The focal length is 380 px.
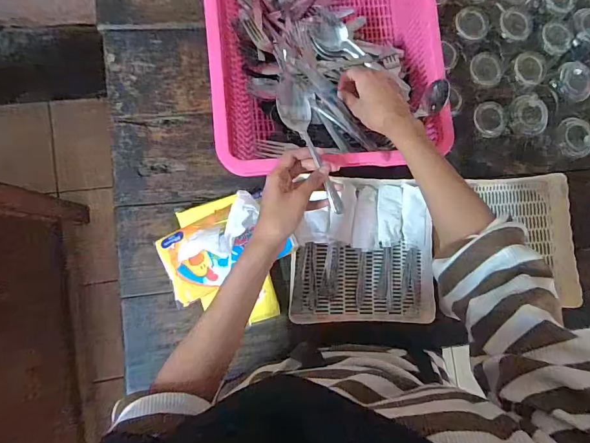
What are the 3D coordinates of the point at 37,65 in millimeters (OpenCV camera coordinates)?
(-856, -528, 1489)

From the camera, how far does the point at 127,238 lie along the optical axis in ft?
2.009

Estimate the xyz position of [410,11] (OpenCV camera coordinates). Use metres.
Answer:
(0.178, -0.315, 0.569)

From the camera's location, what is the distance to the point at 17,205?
97.3 centimetres

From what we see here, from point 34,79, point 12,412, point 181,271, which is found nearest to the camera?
point 181,271

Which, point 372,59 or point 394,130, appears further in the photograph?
point 372,59

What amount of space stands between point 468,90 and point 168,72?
18.48 inches

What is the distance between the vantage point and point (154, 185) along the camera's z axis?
627 millimetres

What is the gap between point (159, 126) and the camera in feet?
2.089

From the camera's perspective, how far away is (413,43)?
22.31 inches

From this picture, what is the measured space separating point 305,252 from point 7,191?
0.755 m

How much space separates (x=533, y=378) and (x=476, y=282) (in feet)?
0.310

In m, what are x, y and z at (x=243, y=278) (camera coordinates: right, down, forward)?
(-0.049, 0.060, 0.408)

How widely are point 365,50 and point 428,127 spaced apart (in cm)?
14.8

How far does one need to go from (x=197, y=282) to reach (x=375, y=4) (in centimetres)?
51.8

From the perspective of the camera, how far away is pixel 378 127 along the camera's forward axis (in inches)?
17.96

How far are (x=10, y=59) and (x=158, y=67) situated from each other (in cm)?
113.3

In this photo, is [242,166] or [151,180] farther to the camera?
[151,180]

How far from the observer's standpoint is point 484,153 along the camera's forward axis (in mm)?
602

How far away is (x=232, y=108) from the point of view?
1.766 ft

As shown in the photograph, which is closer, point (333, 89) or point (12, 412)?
point (333, 89)

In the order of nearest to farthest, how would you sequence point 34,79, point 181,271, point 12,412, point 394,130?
point 394,130
point 181,271
point 12,412
point 34,79

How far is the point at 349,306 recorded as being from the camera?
1.922 ft
